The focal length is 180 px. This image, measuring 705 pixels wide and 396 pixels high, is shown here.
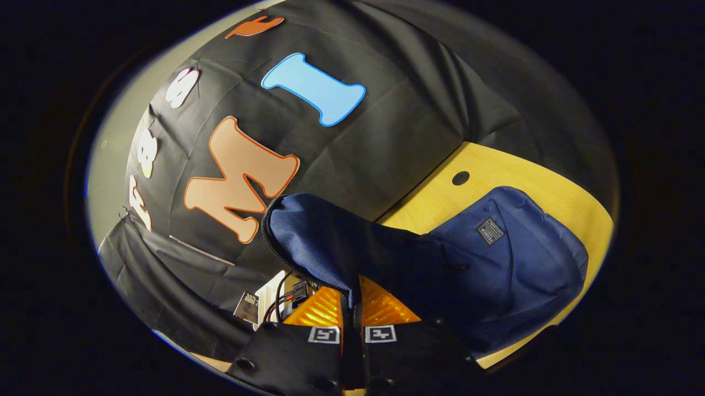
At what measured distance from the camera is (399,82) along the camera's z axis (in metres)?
0.392

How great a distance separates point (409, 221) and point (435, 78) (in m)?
0.532

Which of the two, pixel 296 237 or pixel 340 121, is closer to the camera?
pixel 296 237

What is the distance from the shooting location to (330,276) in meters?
0.106

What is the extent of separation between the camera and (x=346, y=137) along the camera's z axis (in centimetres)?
46.0

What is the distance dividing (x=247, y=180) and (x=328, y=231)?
1.548 feet

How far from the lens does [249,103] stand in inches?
15.57

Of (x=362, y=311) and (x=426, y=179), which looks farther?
(x=426, y=179)

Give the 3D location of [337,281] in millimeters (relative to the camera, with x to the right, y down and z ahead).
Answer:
(-9, 58, 104)

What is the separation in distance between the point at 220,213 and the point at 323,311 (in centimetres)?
61.2

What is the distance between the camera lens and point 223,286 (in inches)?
26.34

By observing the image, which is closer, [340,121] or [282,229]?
[282,229]

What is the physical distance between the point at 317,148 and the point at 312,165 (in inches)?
2.33

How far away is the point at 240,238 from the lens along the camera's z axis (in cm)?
55.2

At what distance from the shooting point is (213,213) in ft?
1.616

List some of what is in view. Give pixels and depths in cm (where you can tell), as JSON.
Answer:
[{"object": "yellow table", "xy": [496, 170], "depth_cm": 35.6}, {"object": "schoolbag", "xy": [506, 264]}, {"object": "black cloth wall", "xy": [396, 121], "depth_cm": 44.7}]

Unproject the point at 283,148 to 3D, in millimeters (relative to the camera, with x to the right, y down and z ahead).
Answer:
(-198, -180, 462)

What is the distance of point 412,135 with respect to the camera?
0.471 metres
